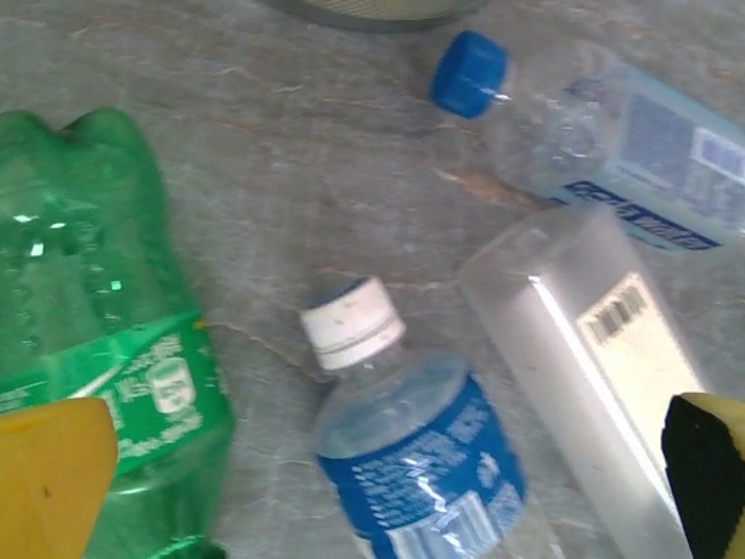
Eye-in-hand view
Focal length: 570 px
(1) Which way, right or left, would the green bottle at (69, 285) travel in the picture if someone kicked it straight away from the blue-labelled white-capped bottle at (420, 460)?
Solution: Left.
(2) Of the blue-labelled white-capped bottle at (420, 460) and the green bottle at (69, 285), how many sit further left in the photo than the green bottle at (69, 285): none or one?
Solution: None.
